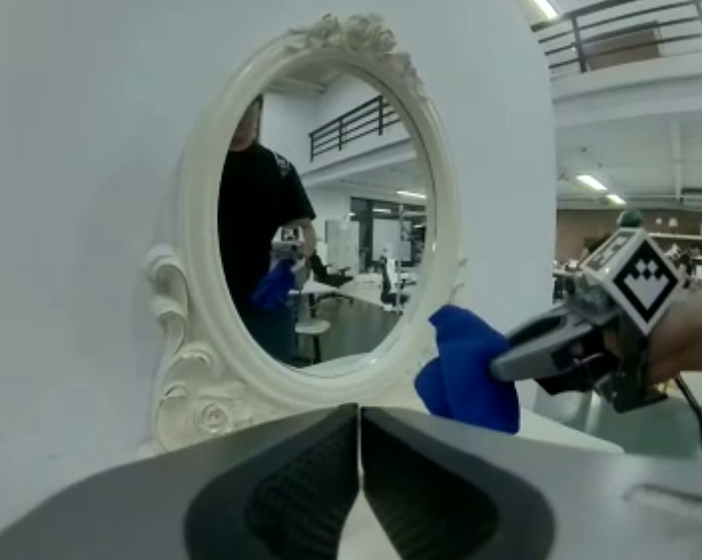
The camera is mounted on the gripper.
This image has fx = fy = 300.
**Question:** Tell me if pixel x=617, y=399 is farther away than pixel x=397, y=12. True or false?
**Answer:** False

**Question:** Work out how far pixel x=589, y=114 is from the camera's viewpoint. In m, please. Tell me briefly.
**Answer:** Pixel x=589, y=114 lies at roughly 2.172 m from the camera.

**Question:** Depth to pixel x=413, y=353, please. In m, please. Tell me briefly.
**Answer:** Pixel x=413, y=353 has a depth from the camera of 0.630 m.

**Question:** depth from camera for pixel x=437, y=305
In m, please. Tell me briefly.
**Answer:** Seen from the camera, pixel x=437, y=305 lies at a depth of 0.655 m.

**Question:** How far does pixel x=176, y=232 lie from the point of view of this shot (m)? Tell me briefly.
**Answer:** Pixel x=176, y=232 appears at a camera distance of 0.357 m.

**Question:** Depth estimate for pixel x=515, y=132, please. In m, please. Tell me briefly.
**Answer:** Looking through the camera, pixel x=515, y=132 is about 0.831 m away.

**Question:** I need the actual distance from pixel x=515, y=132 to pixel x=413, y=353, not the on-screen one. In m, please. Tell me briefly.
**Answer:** A straight line from pixel x=515, y=132 to pixel x=413, y=353 would be 0.770 m long.

